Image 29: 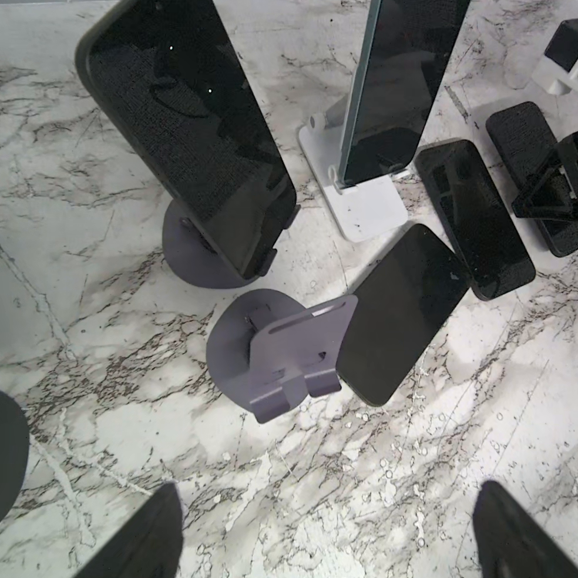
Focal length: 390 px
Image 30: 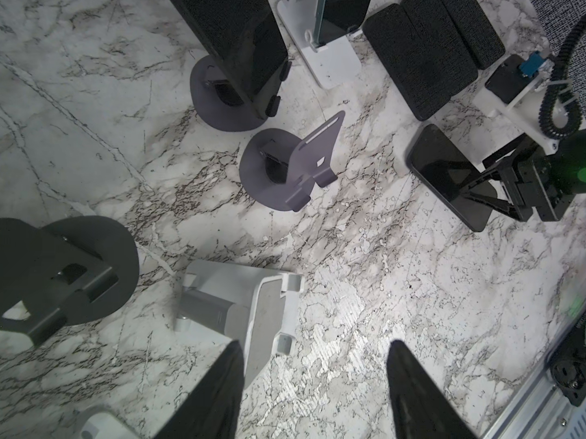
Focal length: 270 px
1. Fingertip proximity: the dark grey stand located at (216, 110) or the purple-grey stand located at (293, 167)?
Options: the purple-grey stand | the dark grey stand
the purple-grey stand
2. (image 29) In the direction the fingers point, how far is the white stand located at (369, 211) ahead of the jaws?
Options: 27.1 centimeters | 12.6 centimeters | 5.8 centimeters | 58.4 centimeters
27.1 centimeters
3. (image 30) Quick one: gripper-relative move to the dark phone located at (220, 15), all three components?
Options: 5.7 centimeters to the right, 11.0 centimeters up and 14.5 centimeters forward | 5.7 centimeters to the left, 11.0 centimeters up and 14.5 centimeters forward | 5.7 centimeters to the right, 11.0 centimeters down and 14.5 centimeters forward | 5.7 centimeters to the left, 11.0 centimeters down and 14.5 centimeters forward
5.7 centimeters to the left, 11.0 centimeters up and 14.5 centimeters forward
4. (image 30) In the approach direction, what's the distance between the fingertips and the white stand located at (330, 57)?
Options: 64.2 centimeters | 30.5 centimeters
30.5 centimeters
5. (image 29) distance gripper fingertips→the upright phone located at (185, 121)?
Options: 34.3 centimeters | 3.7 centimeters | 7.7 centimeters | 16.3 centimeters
16.3 centimeters
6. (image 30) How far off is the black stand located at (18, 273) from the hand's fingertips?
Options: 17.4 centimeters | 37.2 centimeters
17.4 centimeters
